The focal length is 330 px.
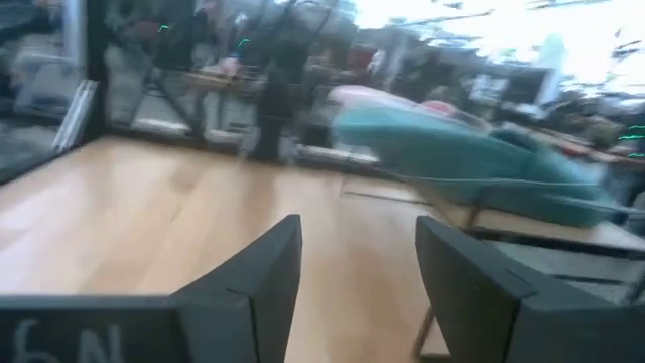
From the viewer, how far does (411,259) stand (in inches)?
19.64

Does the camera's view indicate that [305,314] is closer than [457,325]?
No

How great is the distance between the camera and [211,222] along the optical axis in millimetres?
467

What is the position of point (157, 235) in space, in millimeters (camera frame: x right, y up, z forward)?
(-209, -69, 412)

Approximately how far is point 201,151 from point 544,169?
630 millimetres

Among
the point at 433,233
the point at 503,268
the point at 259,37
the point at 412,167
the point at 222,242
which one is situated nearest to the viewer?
the point at 503,268

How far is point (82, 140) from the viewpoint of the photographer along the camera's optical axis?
2.059 ft

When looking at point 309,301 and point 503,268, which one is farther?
point 309,301

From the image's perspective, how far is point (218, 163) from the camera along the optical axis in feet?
2.21

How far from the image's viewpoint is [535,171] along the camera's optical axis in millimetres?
287

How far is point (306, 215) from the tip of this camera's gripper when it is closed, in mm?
447

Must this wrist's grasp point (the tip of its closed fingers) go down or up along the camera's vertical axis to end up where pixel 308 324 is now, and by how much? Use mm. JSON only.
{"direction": "down", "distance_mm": 129}

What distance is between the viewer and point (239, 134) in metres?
0.73

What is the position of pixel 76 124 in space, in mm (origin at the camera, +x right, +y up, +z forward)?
(-466, 108, 612)

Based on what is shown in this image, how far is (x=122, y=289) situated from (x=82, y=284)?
0.04 m

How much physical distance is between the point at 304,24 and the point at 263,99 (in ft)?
0.56

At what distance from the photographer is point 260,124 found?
2.361 ft

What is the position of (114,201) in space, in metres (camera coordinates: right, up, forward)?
(-0.294, -0.028, 0.459)

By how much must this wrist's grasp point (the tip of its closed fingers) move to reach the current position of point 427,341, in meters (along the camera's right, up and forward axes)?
(0.104, -0.155, 0.243)

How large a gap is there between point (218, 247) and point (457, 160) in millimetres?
302

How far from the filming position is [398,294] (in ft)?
1.35

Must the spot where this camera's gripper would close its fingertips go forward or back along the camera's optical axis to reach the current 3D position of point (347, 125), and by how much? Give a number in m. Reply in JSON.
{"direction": "forward", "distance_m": 0.172}

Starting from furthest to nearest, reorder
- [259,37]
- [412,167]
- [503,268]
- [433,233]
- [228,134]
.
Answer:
1. [228,134]
2. [259,37]
3. [412,167]
4. [433,233]
5. [503,268]

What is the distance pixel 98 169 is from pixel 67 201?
4.38 inches

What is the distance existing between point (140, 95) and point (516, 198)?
0.72m

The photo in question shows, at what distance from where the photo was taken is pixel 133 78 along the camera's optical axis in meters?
0.67

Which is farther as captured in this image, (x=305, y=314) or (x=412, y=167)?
(x=305, y=314)
